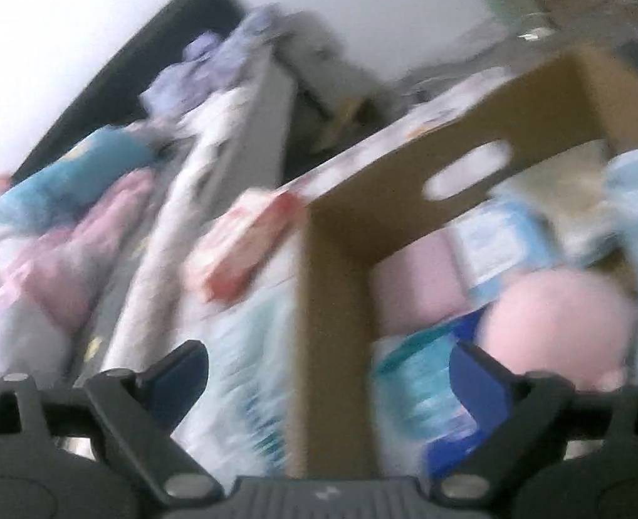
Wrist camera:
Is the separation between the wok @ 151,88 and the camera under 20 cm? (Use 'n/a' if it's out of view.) n/a
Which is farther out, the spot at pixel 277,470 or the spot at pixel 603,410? the spot at pixel 277,470
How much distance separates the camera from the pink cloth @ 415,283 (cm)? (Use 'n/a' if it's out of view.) 39.8 cm
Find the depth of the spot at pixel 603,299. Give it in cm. 24.0 cm
